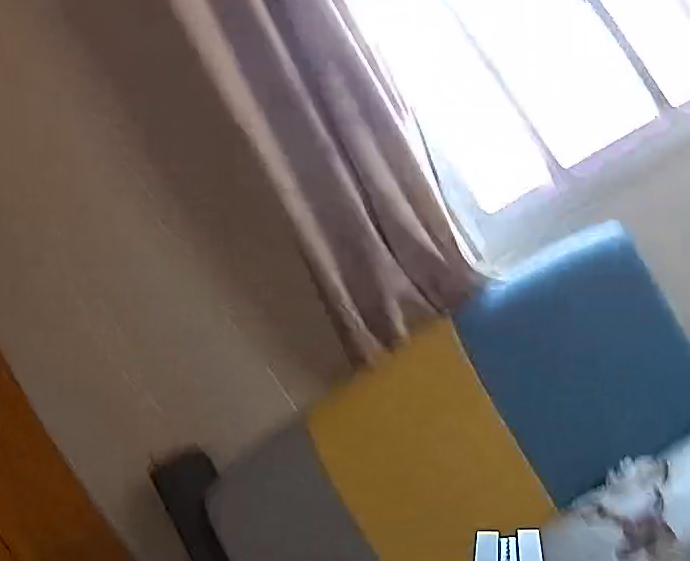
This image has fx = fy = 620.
Find the real distance, not the image one, between pixel (542, 88) and pixel (160, 307). (Unit: feet) Number only.
Answer:
3.7
depth of pixel (542, 88)
(Unit: feet) Number only.
Answer:
4.5
Depth difference? pixel (168, 544) vs. pixel (604, 233). (Unit: feet) Number only.
Answer:
2.0
What's the camera's distance to pixel (78, 374)? (Unit: feet) Number only.
Answer:
5.8
Please report the distance between the lens and pixel (355, 171). (Unit: feet) Number only.
Answer:
4.2
Figure out whether pixel (160, 307) or pixel (488, 93) is nearer the camera.
Answer:
pixel (488, 93)
